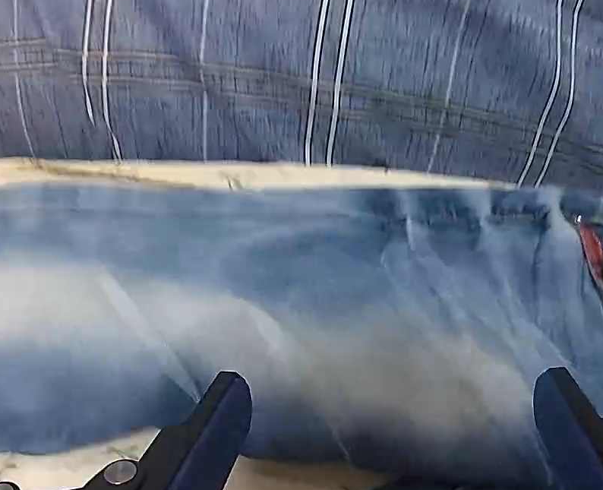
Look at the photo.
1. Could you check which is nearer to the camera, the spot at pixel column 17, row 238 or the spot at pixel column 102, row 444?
Of the spot at pixel column 17, row 238 and the spot at pixel column 102, row 444, the lower depth value goes to the spot at pixel column 102, row 444.
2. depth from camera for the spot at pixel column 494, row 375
In camera coordinates, the spot at pixel column 494, row 375 has a depth of 19 centimeters.
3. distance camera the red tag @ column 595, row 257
The red tag @ column 595, row 257 is at a depth of 24 centimeters.
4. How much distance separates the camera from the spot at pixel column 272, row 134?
From where the picture was taken, the spot at pixel column 272, row 134 is about 28 centimeters away.
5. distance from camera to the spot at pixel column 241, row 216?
The distance from the camera to the spot at pixel column 241, row 216 is 25 centimeters.
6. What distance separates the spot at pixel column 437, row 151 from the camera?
The camera's distance to the spot at pixel column 437, row 151 comes out to 29 centimeters.
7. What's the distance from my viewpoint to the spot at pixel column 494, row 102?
Along the camera's viewing axis, the spot at pixel column 494, row 102 is 27 centimeters out.
